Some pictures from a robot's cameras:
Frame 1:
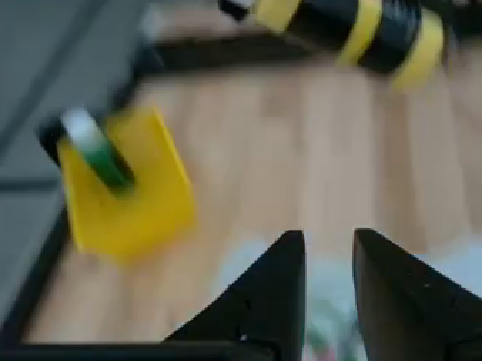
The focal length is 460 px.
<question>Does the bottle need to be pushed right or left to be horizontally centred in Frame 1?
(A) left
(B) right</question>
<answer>(A)</answer>
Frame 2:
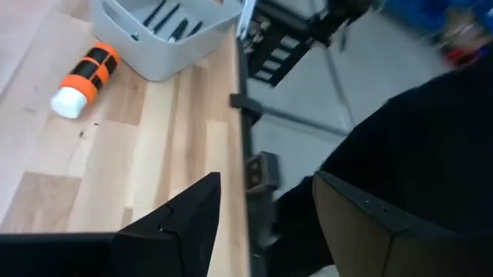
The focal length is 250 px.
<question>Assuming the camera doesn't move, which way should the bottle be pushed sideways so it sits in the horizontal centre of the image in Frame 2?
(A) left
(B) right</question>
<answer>(B)</answer>
